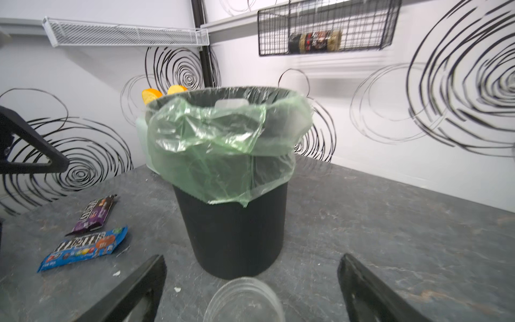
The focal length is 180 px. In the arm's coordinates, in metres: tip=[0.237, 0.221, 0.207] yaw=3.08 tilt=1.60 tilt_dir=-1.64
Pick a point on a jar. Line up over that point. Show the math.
Jar: at (244, 295)
Where the gripper would land: below the image
Gap right in the image ≈ -0.028 m
Gap up in the image ≈ 0.097 m
Image right, in the arm's axes = (cos(yaw), sin(yaw)) = (cos(3.08), sin(3.08)) = (-0.998, 0.062)
Image up, in the arm's axes = (-sin(yaw), cos(yaw)) = (-0.062, -0.998)
Move = gap right × image right + gap up × image up = -0.028 × (-0.998, 0.062) + 0.097 × (-0.062, -0.998) = (0.022, -0.099) m
Goal = tip + move = (0.237, 0.221) + (0.022, -0.099) = (0.259, 0.122) m
Length of the move = √(0.022² + (-0.099)²) = 0.101 m
Lined up to begin with (within 0.02 m)? 0.101 ≥ 0.02, so no
